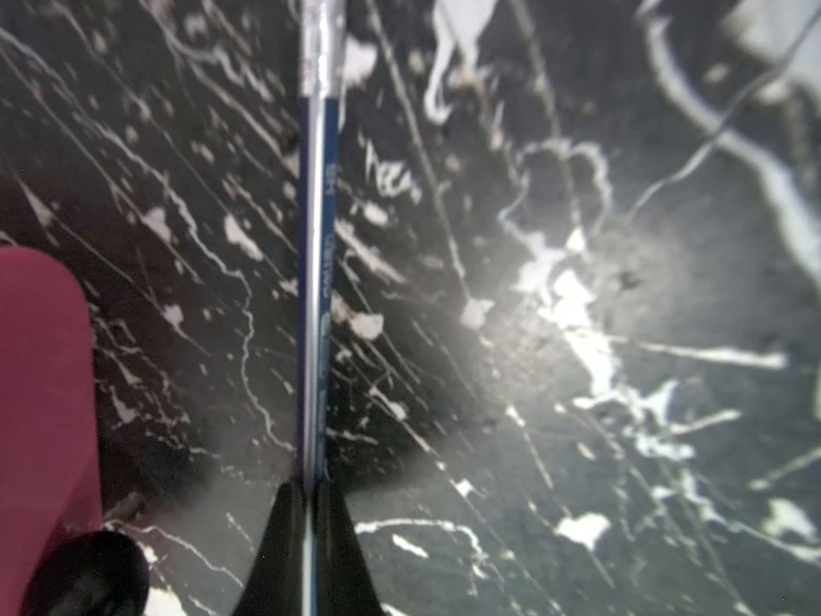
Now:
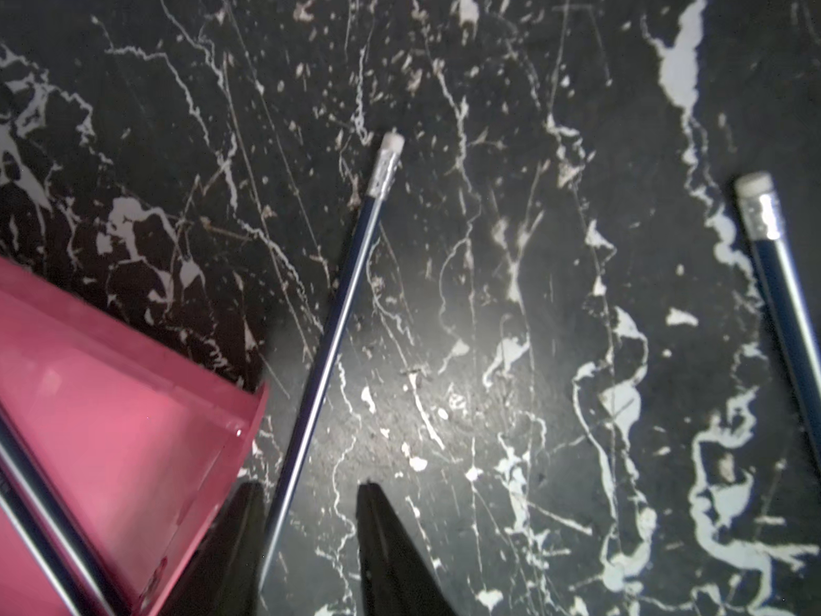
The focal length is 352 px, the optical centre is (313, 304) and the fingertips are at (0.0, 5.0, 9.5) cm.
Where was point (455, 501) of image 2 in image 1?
[459, 373]
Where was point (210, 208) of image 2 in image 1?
out of view
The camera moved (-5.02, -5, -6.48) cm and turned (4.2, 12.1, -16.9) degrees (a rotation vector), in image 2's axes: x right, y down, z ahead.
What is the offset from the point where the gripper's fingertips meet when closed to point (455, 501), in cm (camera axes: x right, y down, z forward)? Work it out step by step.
In image 1: (459, 373)
Lens distortion: small
Without the rotation = (459, 373) rotated by (-4.2, -12.1, 16.9) degrees = (352, 423)
Disparity in x = 352 - 455 = -103 px
Pixels from centre = 352 - 313 = 39 px
Depth = (focal length * move right - pixels from centre * move ahead) / disparity = (352 * (-5.02) - 39 * (-6.48)) / (-103) = (-1767.04 - (-252.72)) / (-103) = -1514.32 / (-103) = 14.7 cm
Right of the camera: about 6.0 cm
Down from the camera: about 7.7 cm
Offset = (right, down, depth) - fingertips = (6.0, 7.7, 14.7) - (0.0, 5.0, 9.5) = (6.0, 2.7, 5.2) cm
Would the fingertips close on that exact spot? no
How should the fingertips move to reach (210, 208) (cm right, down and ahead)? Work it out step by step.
In image 1: out of view, so can't triangulate
Depth: about 12.8 cm
Right of the camera: about -3.7 cm
Down from the camera: about -3.3 cm
Offset = (right, down, depth) - fingertips = (-3.7, -3.3, 12.8) - (0.0, 5.0, 9.5) = (-3.7, -8.3, 3.3) cm
Would the fingertips close on that exact spot? no
